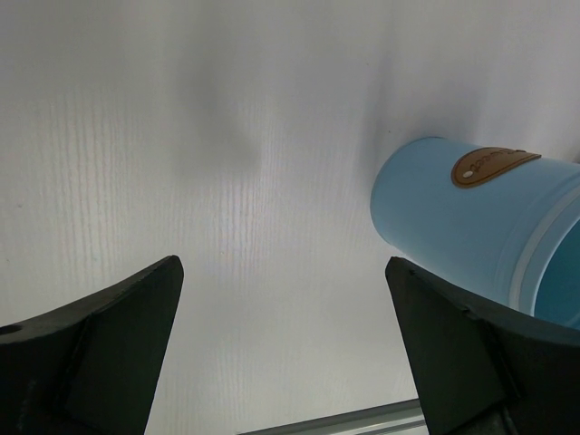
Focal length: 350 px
Report the depth value at the spot at 514,171. Report lengths in centimeters. Return JSON. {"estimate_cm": 20}
Which one is more distant from the lens: the spot at 388,323 or the spot at 508,246? Return JSON. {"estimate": "spot at 388,323"}
Not the pixel distance, the real one: how far is the spot at 270,24 from the spot at 388,323? Report lengths in centimeters. Return JSON. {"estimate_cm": 29}
Where along the depth axis is the spot at 141,208, counting from the camera? Report lengths in centimeters. Return JSON. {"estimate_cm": 25}
How far away from the viewer does the spot at 218,198 sit? Report lengths in centimeters. Return JSON. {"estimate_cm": 26}
The spot at 33,168 is less than 50 centimetres from camera, true? Return JSON. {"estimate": true}
I want to know how far the spot at 270,24 is from the camera. Report lengths in centimeters. Return JSON. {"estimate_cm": 23}
